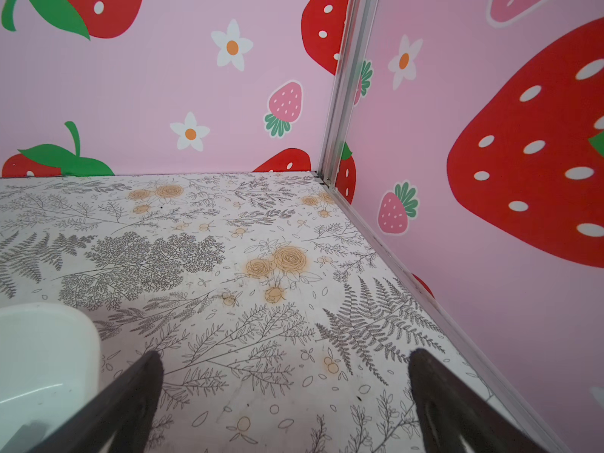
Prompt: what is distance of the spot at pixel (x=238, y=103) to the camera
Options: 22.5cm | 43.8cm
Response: 43.8cm

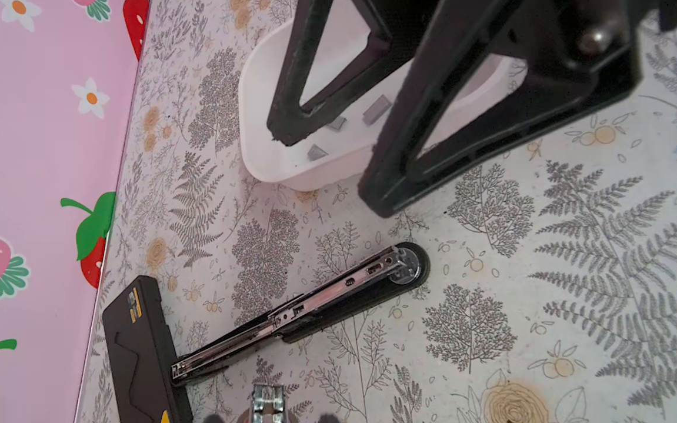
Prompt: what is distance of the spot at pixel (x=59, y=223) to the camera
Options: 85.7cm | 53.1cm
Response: 53.1cm

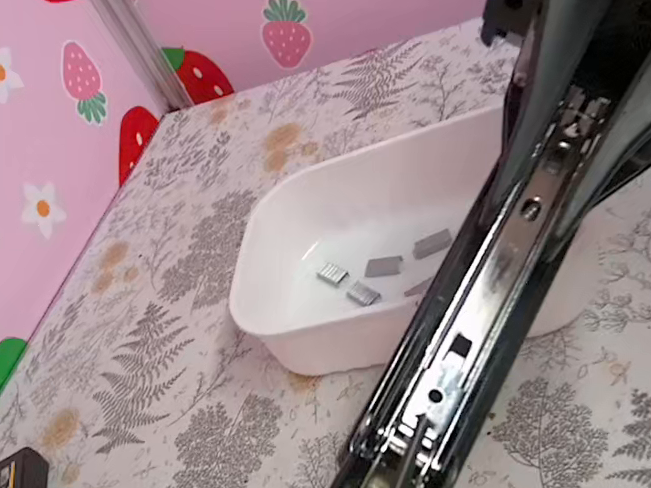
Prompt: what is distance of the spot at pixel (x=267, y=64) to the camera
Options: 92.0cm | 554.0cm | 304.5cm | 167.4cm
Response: 92.0cm

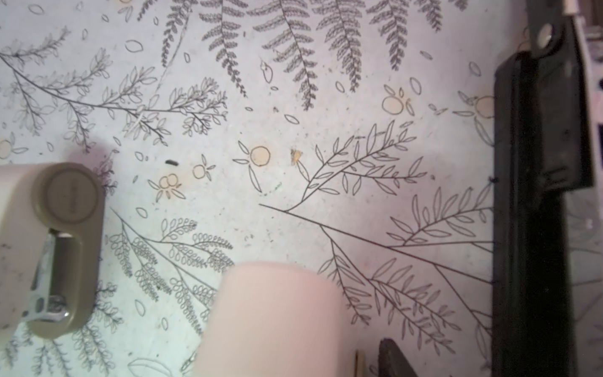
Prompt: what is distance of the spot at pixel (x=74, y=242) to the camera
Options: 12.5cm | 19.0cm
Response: 12.5cm

